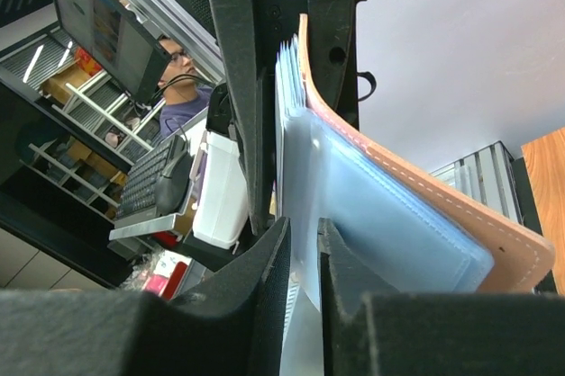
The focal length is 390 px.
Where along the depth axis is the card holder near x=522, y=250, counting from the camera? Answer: I'd say 4.2 in.
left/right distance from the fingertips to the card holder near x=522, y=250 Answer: Around 2.4 in right.
